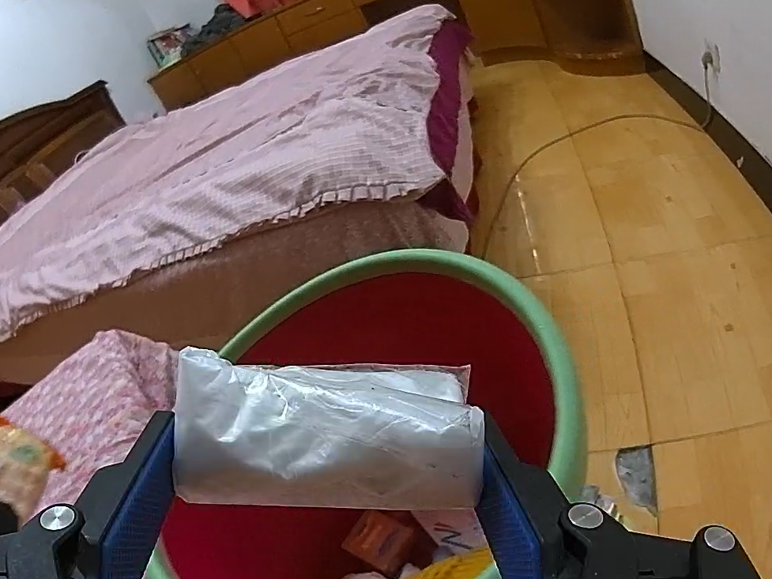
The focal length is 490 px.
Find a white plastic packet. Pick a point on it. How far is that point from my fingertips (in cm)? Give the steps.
Where the fingertips would meet: pixel (330, 427), depth ≈ 12.9 cm
White plastic packet: pixel (278, 437), depth ≈ 10.0 cm
Ahead = object depth - fingertip depth = 10.0 - 12.9 = -2.9 cm
Right of the fingertips ≈ -1.1 cm
Down from the fingertips ≈ -0.6 cm
Total distance = sqrt(ahead^2 + right^2 + down^2) = sqrt((-2.9)^2 + (-1.1)^2 + (-0.6)^2) = 3.2 cm
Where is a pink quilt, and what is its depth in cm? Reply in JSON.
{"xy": [330, 127], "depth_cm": 82.7}
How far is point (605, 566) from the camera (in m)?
0.059
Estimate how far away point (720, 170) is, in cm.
105.8
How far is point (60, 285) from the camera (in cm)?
112.3
